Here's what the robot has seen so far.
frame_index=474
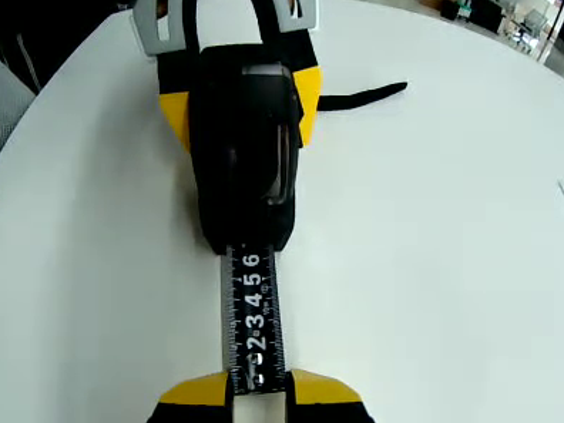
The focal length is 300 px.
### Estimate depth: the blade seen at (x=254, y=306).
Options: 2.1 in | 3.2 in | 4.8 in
4.8 in

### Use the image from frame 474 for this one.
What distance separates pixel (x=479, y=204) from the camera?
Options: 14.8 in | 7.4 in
7.4 in

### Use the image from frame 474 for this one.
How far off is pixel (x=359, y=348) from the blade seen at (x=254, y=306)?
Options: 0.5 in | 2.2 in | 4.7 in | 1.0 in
2.2 in

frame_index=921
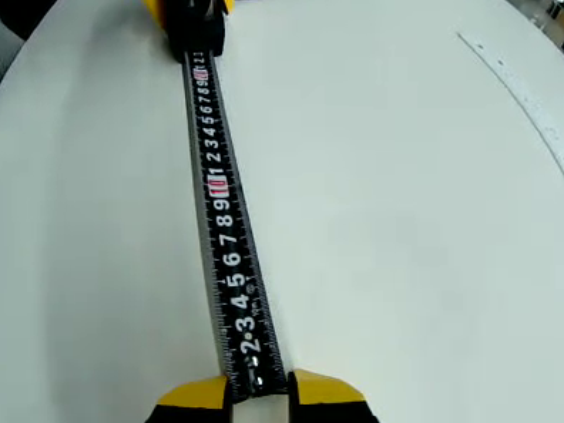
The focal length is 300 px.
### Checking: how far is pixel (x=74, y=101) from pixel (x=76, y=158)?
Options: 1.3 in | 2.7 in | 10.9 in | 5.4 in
2.7 in

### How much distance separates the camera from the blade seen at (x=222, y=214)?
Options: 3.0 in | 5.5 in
5.5 in

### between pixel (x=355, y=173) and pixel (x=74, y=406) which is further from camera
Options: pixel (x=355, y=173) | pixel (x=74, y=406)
pixel (x=355, y=173)

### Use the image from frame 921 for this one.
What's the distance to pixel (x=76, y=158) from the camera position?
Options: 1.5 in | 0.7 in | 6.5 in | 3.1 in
6.5 in

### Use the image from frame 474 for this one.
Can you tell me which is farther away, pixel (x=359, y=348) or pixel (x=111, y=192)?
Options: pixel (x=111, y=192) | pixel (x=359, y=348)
pixel (x=111, y=192)

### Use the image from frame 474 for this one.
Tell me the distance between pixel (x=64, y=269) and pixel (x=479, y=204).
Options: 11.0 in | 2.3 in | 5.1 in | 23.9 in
11.0 in

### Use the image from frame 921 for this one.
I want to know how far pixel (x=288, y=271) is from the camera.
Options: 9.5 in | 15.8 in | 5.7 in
5.7 in

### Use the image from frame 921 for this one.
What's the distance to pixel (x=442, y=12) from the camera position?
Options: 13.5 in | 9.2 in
13.5 in

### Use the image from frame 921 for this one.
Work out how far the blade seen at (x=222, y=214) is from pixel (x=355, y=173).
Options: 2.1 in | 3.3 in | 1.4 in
3.3 in

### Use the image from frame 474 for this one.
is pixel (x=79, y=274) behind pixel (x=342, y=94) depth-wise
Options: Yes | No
No

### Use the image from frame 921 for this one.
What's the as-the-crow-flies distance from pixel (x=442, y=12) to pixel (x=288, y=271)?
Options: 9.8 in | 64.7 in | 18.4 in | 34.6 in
18.4 in

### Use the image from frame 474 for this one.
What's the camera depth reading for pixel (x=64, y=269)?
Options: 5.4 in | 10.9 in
5.4 in

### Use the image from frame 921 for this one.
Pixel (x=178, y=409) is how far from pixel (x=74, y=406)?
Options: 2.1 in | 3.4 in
3.4 in

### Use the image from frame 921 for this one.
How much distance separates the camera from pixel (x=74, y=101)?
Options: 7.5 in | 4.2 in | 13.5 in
7.5 in

